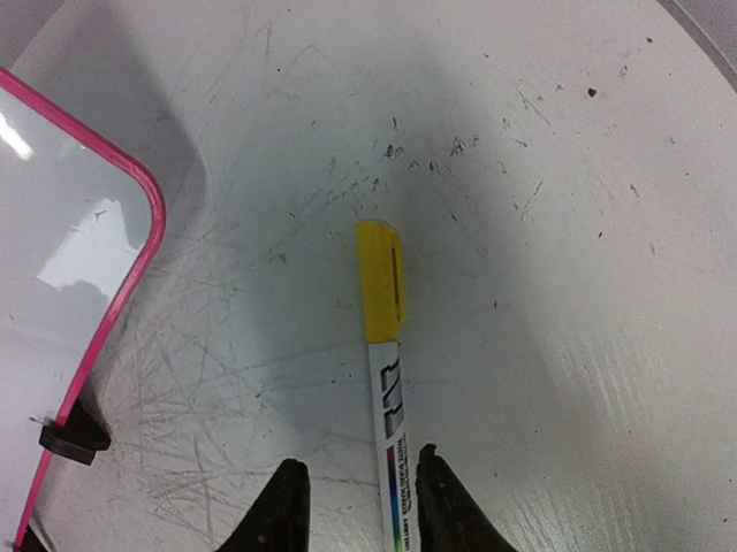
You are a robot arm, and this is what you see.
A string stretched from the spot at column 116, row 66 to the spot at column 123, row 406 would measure 22.0 cm.
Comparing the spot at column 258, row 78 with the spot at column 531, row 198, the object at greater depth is the spot at column 258, row 78.
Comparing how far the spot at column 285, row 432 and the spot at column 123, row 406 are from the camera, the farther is the spot at column 123, row 406.
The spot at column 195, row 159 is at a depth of 17.4 cm.
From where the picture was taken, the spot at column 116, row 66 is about 21.0 cm away.
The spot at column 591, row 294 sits 12.2 cm from the camera.
